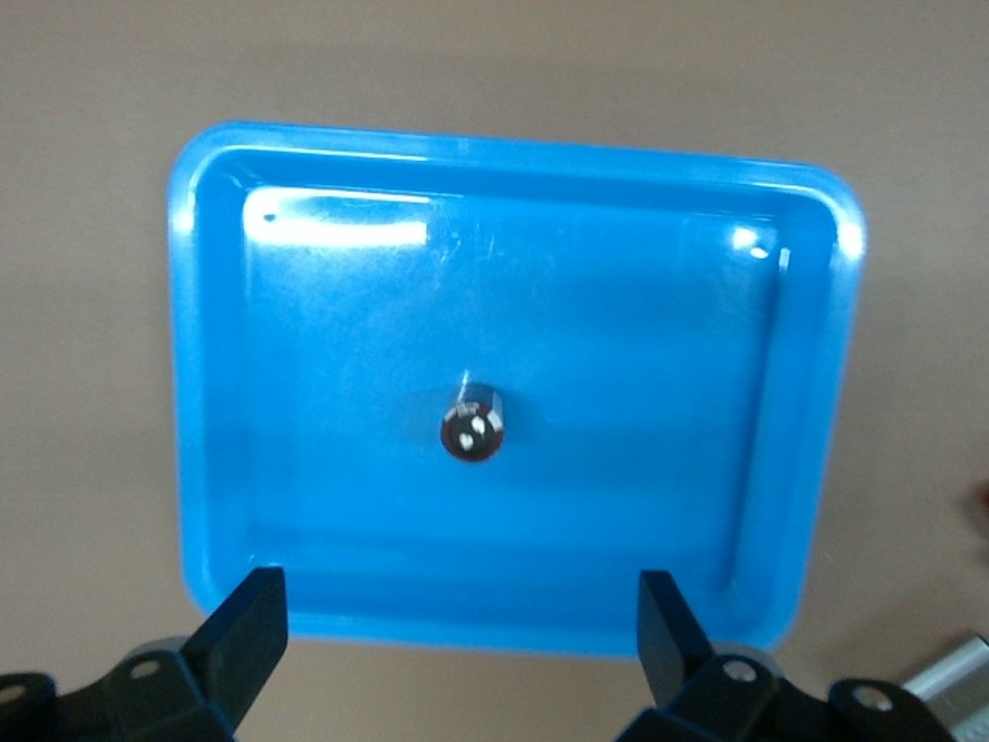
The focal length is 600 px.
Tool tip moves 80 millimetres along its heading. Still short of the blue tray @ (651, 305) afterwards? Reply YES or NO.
YES.
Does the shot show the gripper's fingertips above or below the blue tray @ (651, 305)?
Below.
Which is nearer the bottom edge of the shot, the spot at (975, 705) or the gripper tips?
The spot at (975, 705).
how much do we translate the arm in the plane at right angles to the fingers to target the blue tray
91 millimetres to the right, 87 millimetres up.
